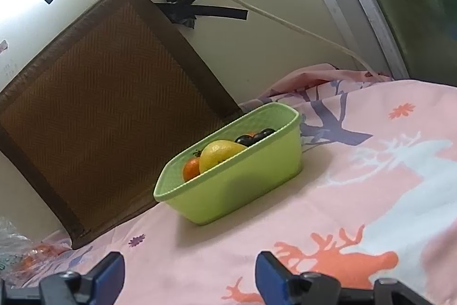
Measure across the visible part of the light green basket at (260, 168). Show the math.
Physical size ≈ 15.2 cm
Edges: (168, 204), (299, 128)
Apparent size = √((299 - 168)² + (204 - 128)²) = 151 px
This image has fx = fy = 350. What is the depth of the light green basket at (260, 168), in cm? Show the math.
Distance from the camera = focal length · physical size / apparent size = 350 · 15.2 / 151 = 35.2 cm
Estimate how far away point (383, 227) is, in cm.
19.9
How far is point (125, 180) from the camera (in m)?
0.620
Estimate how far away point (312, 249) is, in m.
0.231
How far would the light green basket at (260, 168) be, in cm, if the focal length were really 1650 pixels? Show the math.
Distance from the camera = focal length · physical size / apparent size = 1650 · 15.2 / 151 = 166.1 cm
